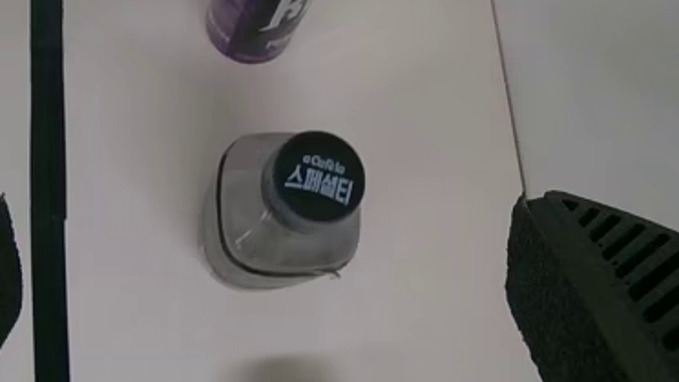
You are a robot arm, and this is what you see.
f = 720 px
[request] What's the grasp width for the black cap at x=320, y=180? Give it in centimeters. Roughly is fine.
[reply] 4
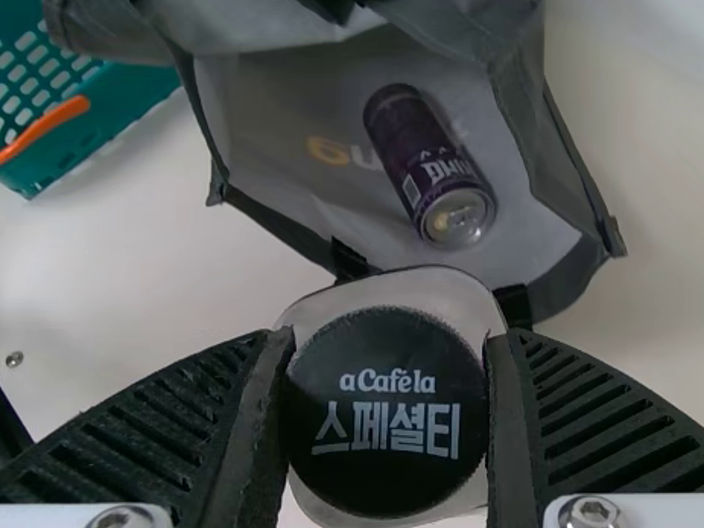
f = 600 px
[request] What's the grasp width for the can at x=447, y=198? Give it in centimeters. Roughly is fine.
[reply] 6
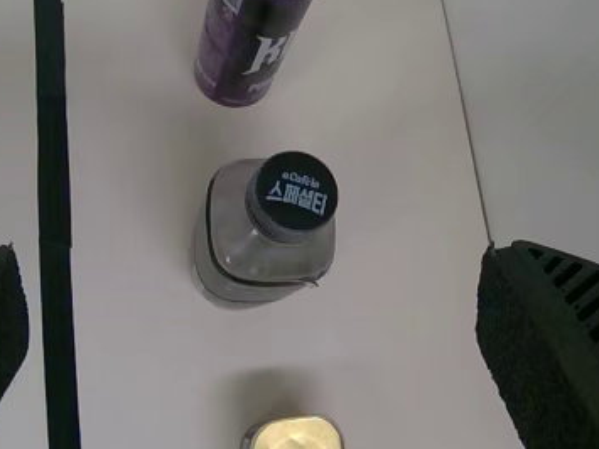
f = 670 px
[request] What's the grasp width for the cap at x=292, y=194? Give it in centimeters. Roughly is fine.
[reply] 4
